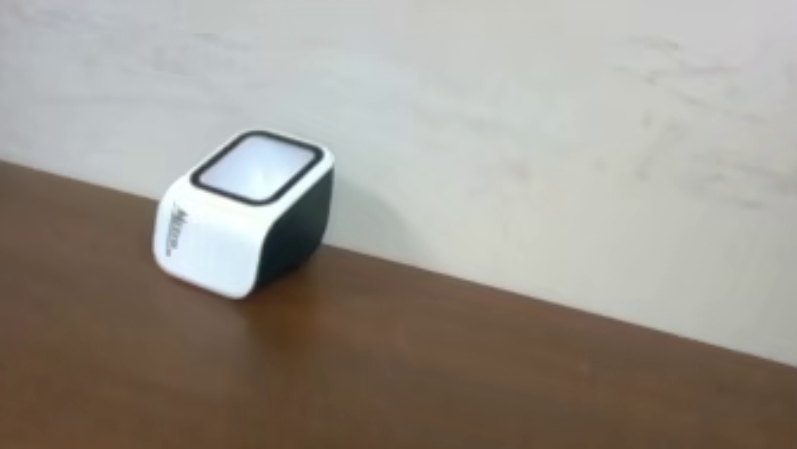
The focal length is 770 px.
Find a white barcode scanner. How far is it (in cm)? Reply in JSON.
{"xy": [240, 219], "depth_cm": 52.8}
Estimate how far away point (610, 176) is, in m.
0.583
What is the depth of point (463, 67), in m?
0.576
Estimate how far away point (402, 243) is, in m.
0.653
